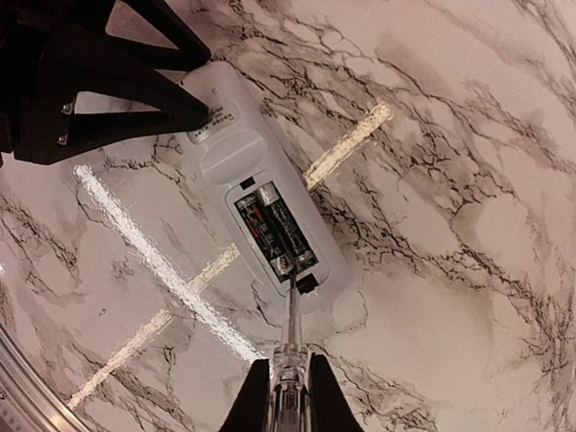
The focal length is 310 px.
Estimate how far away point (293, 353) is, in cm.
9.6
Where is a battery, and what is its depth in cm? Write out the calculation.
Position in the image: (248, 206)
Edges: (244, 198), (288, 276)
Size in the image = √((288 - 244)² + (276 - 198)²) = 90 px
Actual size ≈ 4.3 cm
Distance = focal length · actual size / size in the image = 310 · 4.3 / 90 = 14.8 cm
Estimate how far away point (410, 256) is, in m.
0.166
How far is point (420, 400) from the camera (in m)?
0.172
